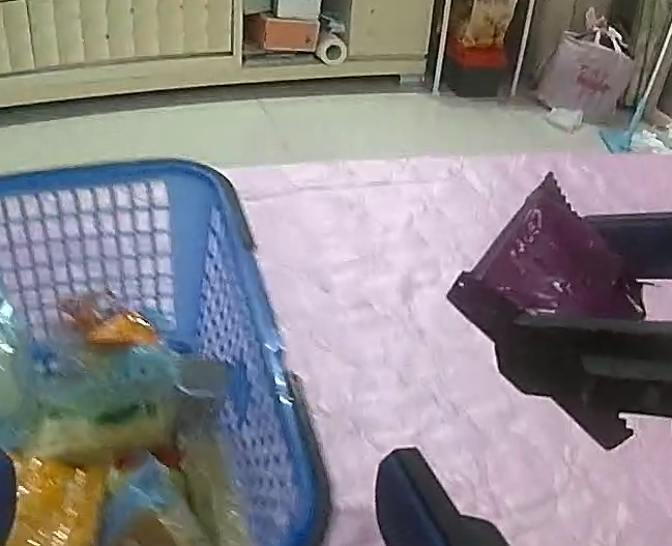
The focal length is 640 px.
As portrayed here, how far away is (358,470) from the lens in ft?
1.182

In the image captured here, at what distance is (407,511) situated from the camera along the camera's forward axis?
4.02 inches

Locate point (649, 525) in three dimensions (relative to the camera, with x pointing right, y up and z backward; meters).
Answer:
(0.211, -0.156, -0.351)

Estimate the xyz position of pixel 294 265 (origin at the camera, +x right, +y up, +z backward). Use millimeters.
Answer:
(-32, 6, -499)

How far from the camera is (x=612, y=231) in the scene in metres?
0.166

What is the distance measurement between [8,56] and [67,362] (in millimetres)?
1428

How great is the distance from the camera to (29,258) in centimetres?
35.6

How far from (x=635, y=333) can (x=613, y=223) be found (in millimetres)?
61

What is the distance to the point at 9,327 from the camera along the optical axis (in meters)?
0.301

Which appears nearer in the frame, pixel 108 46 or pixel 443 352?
pixel 443 352

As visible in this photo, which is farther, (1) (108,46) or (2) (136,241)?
(1) (108,46)

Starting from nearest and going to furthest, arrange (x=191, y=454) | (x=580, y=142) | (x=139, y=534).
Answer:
(x=139, y=534), (x=191, y=454), (x=580, y=142)

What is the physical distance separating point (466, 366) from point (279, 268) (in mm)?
162

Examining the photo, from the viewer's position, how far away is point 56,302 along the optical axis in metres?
0.379

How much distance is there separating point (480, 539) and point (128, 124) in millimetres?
1604

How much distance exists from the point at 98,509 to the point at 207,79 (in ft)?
5.095

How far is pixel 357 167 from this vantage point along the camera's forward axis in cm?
62.5

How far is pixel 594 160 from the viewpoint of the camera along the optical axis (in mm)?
722

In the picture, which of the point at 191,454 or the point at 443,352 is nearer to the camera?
the point at 191,454

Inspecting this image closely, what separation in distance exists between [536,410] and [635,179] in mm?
418

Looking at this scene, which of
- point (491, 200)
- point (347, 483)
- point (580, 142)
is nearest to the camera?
point (347, 483)

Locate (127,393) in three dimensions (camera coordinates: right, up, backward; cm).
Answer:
(-11.5, -6.8, -33.8)

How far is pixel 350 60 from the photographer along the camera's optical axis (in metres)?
1.800
